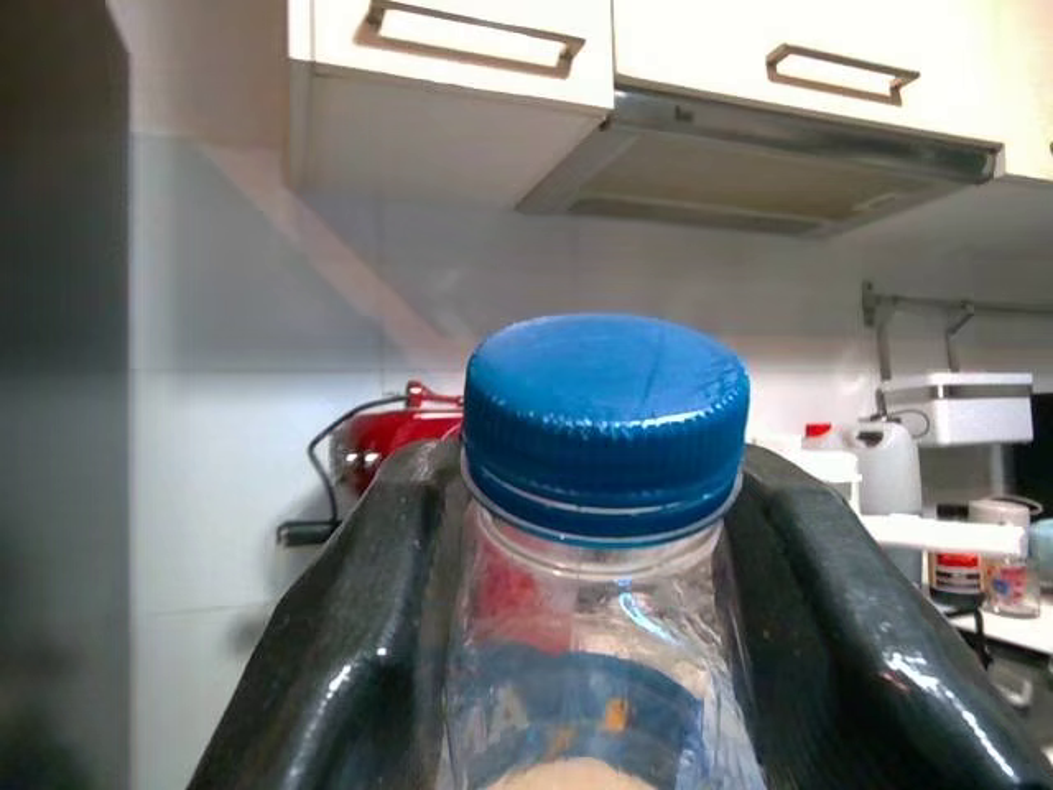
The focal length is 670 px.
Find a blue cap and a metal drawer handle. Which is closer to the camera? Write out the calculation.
Blue cap: pixel (604, 420), depth ≈ 6.1 cm
Metal drawer handle: pixel (900, 78), depth ≈ 75.3 cm
Depths: 6.1 < 75.3
Closer: blue cap
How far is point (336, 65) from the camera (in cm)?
52.6
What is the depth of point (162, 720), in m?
0.73
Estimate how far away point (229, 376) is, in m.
0.80
